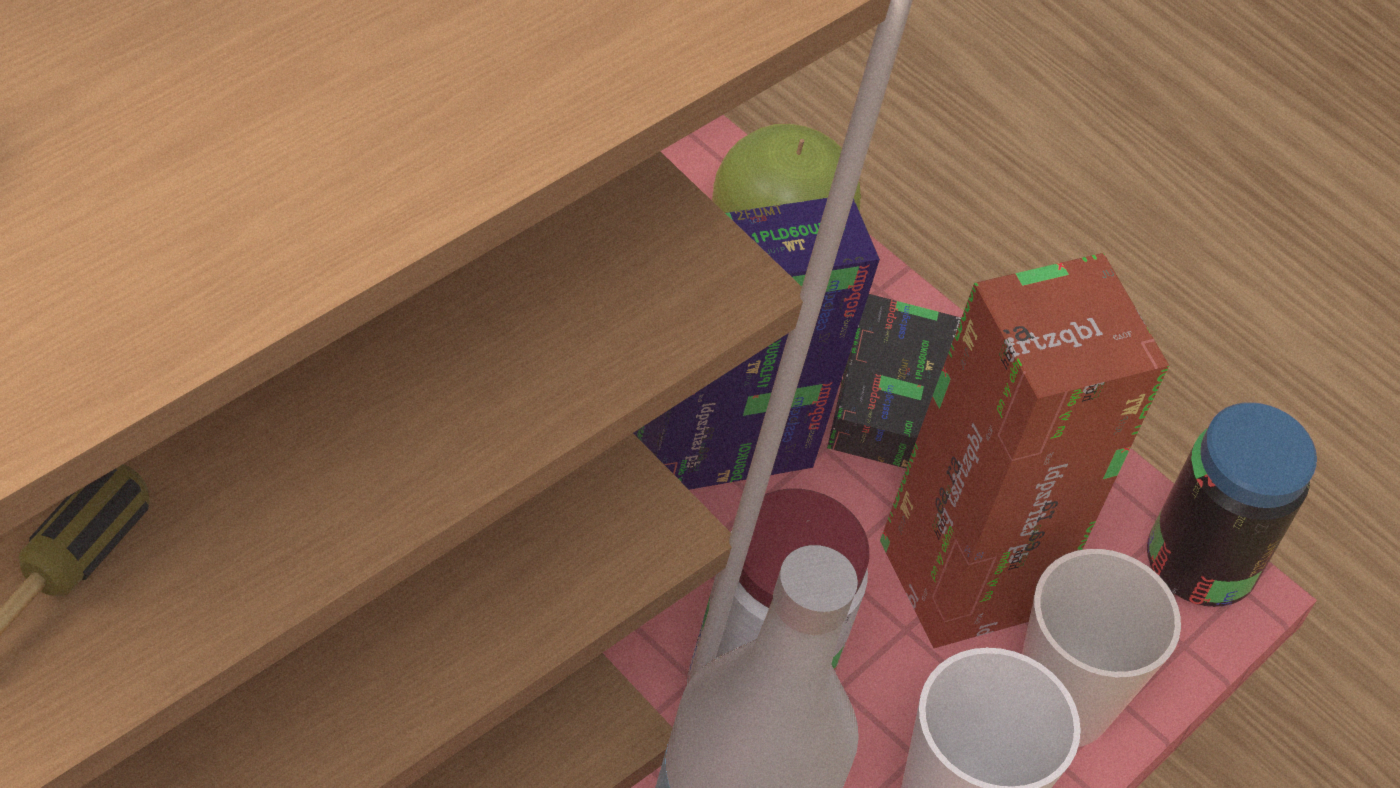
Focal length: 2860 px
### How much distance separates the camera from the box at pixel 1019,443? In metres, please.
1.30 metres

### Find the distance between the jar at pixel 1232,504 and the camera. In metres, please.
1.41 metres

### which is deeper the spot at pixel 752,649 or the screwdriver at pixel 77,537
The spot at pixel 752,649

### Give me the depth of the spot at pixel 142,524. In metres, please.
0.99 metres

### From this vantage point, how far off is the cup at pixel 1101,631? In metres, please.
1.42 metres

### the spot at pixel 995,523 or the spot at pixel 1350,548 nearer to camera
The spot at pixel 995,523

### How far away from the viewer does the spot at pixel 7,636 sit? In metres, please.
0.96 metres

